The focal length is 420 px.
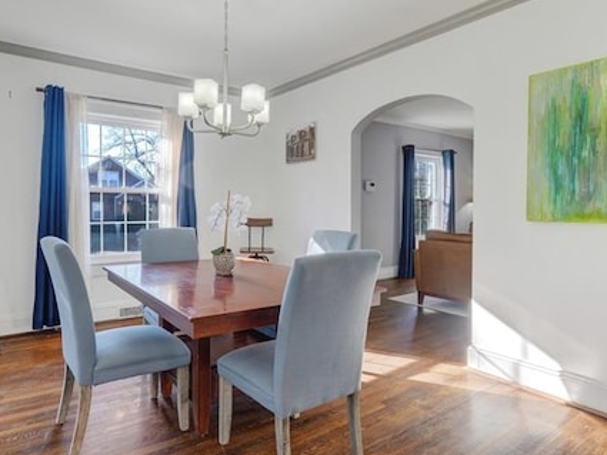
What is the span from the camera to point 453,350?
343 cm

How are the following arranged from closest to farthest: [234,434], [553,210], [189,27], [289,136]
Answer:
[234,434] → [553,210] → [189,27] → [289,136]

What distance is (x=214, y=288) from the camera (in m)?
2.16

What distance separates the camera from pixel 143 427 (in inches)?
85.7

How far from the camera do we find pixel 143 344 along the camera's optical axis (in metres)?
2.06

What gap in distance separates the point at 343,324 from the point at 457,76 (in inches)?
88.1

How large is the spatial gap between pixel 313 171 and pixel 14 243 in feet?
9.60

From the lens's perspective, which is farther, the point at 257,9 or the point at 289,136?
the point at 289,136

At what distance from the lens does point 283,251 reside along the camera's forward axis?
499 cm

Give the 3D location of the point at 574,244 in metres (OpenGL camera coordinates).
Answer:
(1.59, -0.10, -2.56)

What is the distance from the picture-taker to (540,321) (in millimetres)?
2737

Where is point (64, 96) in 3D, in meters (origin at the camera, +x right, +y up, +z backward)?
(-2.19, 1.21, -3.67)

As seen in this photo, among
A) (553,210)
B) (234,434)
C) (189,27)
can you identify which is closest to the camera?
(234,434)

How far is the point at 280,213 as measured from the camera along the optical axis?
4989 millimetres

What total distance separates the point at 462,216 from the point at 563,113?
5.25 metres

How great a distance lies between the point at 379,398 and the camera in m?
2.60

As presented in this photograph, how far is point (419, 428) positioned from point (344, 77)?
3.11 meters

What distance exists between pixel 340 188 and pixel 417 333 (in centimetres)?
152

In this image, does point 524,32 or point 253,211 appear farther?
point 253,211

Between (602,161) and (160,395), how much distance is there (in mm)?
2869

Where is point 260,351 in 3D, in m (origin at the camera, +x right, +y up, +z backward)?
(-0.21, -0.59, -2.01)

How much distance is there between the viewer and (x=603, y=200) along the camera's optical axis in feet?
7.86
